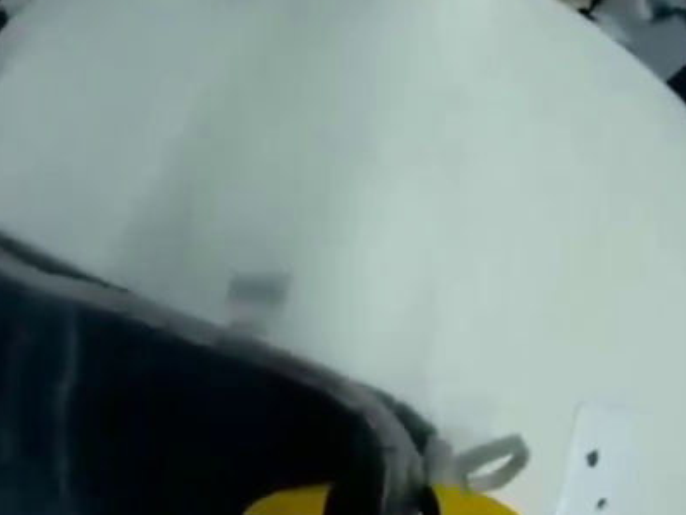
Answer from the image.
What is the distance between the camera and the spot at pixel column 204, row 75?
[1] 4 inches
[2] 7 inches
[3] 2 inches
[2]
What is the distance between the camera and the spot at pixel column 151, row 57?
[1] 13 inches
[2] 7 inches
[2]
What is the distance between the camera and the spot at pixel column 439, row 337?
[1] 3 inches
[2] 6 inches
[2]
What is the distance between the camera and the spot at pixel column 679, row 284?
[1] 4 inches
[2] 8 inches
[2]
What is the distance between the camera and the spot at pixel column 645, row 196?
[1] 9 inches
[2] 4 inches
[1]
What is the distance between the camera and the spot at pixel column 579, row 42?
[1] 3 inches
[2] 6 inches
[3] 11 inches
[3]
